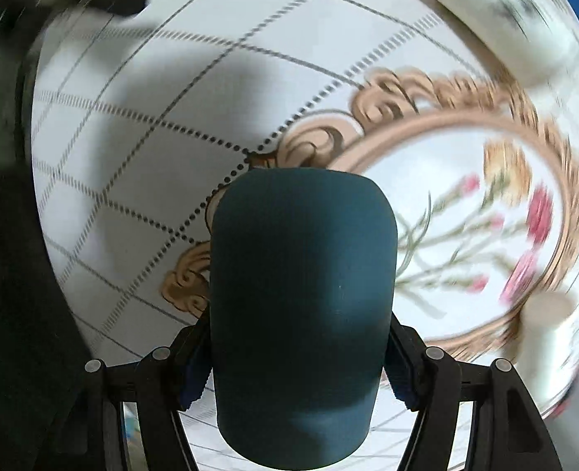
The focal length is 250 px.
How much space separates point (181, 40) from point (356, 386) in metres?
0.24

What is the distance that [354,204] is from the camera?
78 millimetres

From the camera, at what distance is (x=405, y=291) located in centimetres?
19.3

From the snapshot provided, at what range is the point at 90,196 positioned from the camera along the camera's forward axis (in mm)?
175

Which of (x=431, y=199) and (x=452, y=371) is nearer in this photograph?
(x=452, y=371)

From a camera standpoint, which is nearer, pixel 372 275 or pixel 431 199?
pixel 372 275

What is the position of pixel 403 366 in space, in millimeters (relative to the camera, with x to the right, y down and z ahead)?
(39, 45, 72)

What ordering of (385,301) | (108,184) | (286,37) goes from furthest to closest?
1. (108,184)
2. (286,37)
3. (385,301)

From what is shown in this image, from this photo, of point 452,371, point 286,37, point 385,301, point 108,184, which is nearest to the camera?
point 452,371

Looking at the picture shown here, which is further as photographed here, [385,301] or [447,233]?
[447,233]

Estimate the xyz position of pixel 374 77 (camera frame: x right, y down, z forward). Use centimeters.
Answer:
(6.1, -11.4, 15.2)

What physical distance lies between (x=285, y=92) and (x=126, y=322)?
0.24 meters

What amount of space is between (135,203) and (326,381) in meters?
0.18

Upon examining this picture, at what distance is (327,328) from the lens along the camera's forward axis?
0.245ft

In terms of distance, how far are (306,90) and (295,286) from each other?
5.59 inches

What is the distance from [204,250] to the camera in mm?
184

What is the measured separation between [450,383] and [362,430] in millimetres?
53

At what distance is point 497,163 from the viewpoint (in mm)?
163

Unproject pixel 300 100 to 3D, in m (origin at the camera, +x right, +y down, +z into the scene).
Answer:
(0.007, -0.093, 0.158)

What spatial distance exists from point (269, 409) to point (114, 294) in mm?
199

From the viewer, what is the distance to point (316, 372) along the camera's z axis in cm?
7.4

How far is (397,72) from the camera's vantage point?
15.0cm

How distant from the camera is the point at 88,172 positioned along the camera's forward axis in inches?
6.67
